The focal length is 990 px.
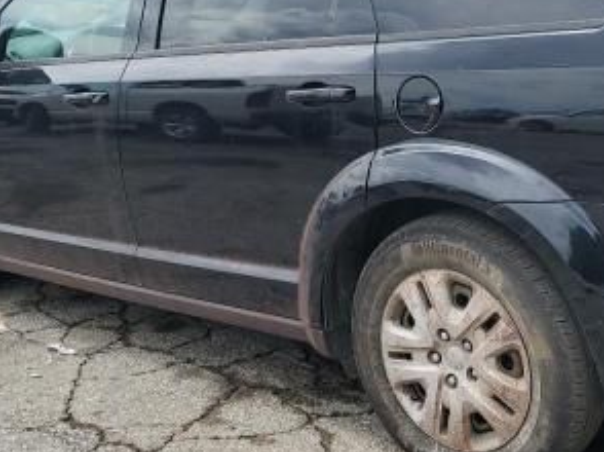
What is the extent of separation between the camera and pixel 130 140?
327 cm

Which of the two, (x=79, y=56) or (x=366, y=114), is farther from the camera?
(x=79, y=56)

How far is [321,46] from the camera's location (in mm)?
2725

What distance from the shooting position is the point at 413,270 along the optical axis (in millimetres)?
2538

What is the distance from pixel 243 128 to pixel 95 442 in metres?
1.04

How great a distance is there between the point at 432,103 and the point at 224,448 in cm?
121

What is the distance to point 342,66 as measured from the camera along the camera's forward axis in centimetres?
264

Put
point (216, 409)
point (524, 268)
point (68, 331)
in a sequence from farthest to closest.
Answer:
1. point (68, 331)
2. point (216, 409)
3. point (524, 268)

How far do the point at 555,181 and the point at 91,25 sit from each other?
1970mm

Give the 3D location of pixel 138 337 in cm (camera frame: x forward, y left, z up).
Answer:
(393, 62, -43)

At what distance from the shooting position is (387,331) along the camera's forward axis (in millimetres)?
2658

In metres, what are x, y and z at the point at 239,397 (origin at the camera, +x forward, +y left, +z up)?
(3.30, 0.20, -0.56)

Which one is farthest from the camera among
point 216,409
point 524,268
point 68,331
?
point 68,331

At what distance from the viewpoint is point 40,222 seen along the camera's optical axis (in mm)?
3817

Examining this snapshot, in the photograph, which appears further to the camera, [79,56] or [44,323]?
[44,323]

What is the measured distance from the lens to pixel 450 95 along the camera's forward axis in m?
2.40

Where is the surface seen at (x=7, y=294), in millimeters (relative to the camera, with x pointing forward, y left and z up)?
(4641, 1318, -304)

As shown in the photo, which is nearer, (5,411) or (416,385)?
(416,385)

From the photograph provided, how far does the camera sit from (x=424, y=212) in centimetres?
255

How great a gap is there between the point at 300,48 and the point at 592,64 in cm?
92

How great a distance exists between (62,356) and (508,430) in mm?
1948

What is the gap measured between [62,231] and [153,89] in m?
0.81

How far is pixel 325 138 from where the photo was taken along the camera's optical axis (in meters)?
2.68
